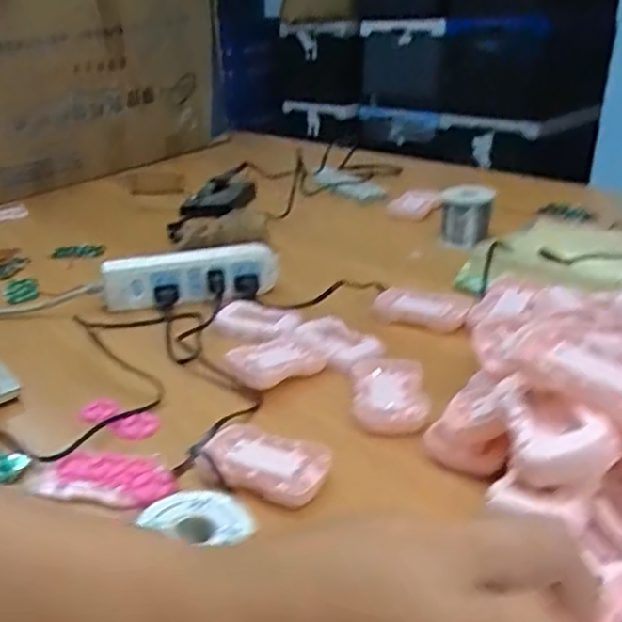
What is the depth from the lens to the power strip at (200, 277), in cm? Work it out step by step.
Edges: (102, 287), (279, 266)
Actual size across the line of sight ≈ 19.7 cm
Size in the image = √((279 - 102)² + (287 - 266)²) = 178 px
Focal length ≈ 680 px
Depth = focal length · actual size / size in the image = 680 · 19.7 / 178 = 75.3 cm
